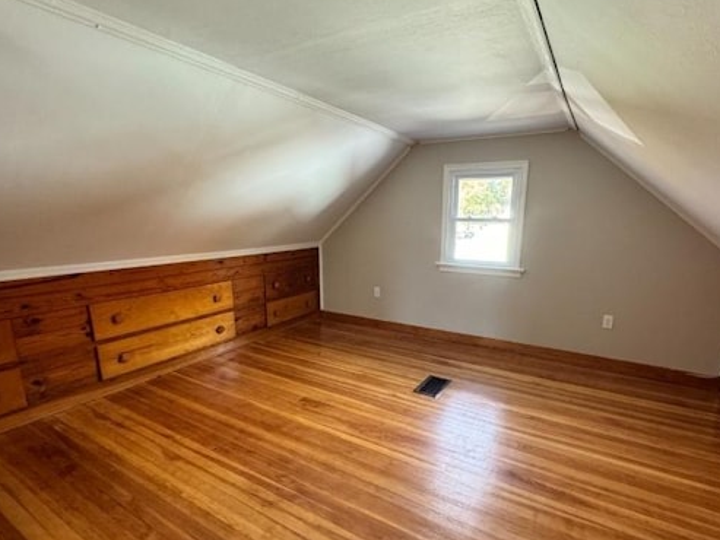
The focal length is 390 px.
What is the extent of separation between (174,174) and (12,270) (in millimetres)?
1106

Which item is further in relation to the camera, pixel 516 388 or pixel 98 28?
pixel 516 388

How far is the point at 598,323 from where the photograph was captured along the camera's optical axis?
2.98 meters

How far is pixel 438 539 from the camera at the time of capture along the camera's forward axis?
56.7 inches

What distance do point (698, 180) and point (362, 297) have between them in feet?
10.3

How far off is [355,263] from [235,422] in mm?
2282

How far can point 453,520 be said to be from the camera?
1530mm

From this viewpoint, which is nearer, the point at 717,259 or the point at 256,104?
the point at 256,104

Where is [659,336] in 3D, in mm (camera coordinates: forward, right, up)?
(2744, 2308, -516)

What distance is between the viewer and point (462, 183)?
353 cm

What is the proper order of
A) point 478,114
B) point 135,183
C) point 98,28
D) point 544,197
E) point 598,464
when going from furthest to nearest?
point 544,197, point 478,114, point 135,183, point 598,464, point 98,28

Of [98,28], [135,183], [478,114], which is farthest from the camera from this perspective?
[478,114]

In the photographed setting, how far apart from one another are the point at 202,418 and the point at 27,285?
1279 mm

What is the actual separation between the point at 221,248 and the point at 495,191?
8.06ft

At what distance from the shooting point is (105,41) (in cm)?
146

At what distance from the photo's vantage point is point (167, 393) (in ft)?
9.05

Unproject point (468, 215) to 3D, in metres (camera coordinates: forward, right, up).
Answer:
(3.52, 1.02, 0.49)

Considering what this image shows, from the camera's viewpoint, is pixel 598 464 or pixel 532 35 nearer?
pixel 532 35

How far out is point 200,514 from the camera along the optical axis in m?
1.63

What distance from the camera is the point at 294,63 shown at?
1776 millimetres

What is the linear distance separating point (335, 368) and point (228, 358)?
0.97 m

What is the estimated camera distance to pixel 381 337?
390cm

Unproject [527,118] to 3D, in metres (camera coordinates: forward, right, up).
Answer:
(2.70, 1.19, 1.05)
